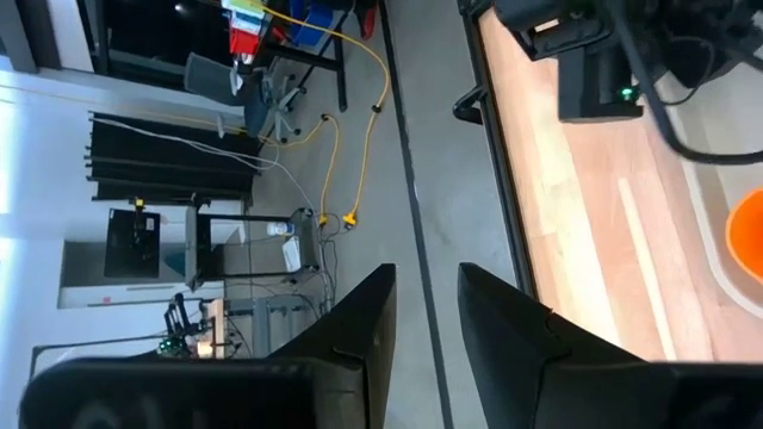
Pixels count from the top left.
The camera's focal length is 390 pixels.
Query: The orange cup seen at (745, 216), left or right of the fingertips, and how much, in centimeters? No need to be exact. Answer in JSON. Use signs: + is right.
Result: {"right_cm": 28}
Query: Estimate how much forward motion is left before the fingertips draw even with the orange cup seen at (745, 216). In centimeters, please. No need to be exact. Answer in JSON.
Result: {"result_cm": 20}
